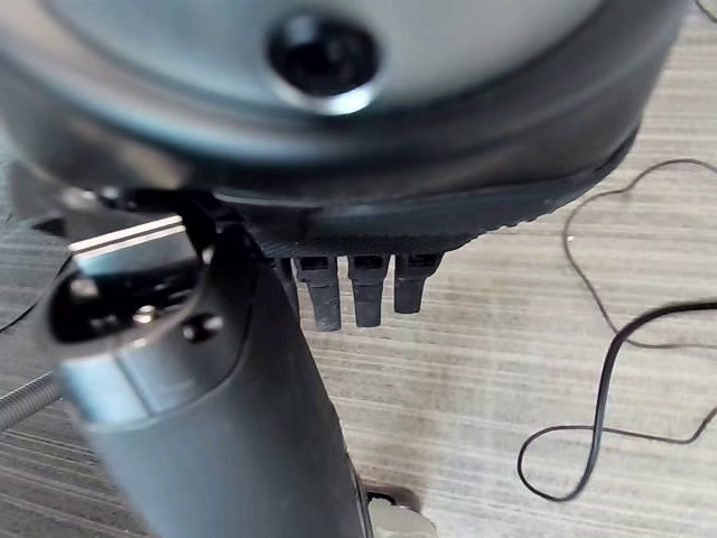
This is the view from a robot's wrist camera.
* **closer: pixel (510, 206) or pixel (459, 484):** pixel (510, 206)
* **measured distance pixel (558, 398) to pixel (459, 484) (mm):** 231
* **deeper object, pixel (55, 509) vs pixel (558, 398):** pixel (55, 509)
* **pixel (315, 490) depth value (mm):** 72
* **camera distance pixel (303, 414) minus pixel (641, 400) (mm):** -487
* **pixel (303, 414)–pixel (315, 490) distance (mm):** 18
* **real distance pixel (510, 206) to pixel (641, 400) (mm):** 685
